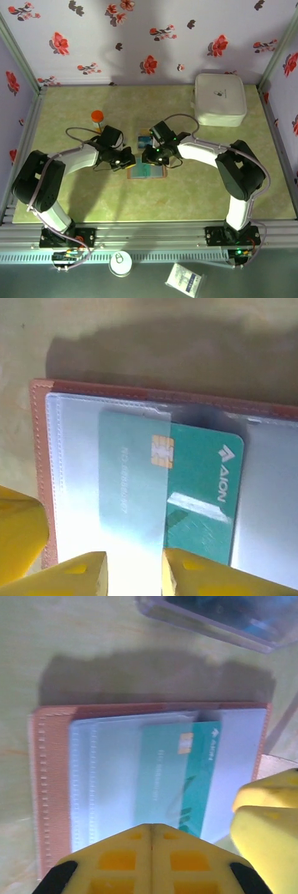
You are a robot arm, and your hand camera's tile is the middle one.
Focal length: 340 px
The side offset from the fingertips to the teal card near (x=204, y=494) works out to 1 inch to the right.
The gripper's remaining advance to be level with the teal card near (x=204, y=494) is 1 inch.
